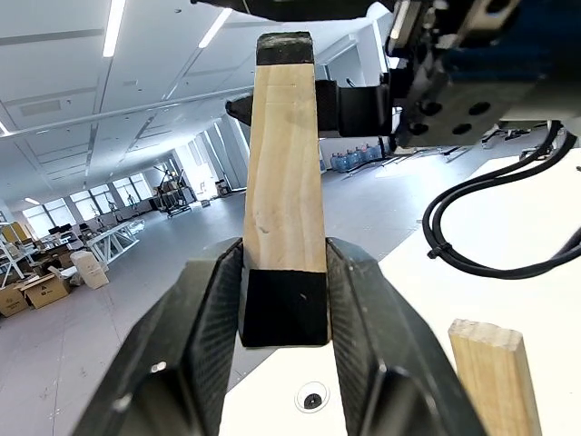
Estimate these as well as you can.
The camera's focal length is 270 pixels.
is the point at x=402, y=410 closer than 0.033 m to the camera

nope

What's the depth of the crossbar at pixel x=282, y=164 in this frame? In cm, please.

Somewhere near 10.8 cm.

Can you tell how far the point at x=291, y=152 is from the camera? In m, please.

Estimated at 0.110 m.

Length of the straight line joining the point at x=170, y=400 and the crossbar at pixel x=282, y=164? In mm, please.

Looks like 83 mm.

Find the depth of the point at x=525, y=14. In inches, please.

4.3 in, roughly.

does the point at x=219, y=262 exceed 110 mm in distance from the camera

nope

